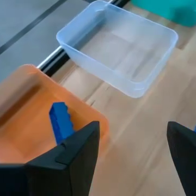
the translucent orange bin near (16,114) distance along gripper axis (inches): 7.6
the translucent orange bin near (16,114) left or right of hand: left
